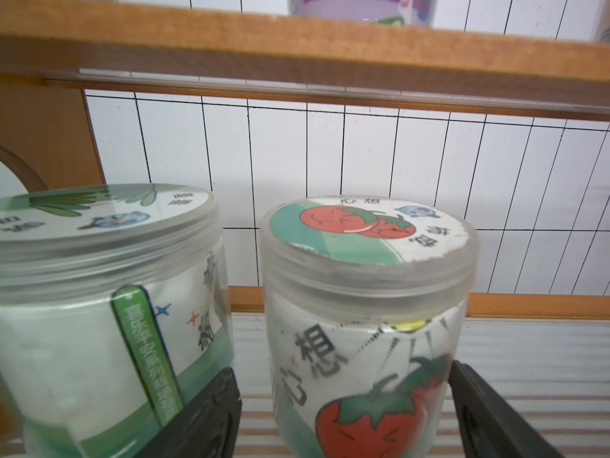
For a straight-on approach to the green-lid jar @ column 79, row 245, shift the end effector 3in left and 2in up.
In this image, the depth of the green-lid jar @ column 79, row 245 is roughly 3in.
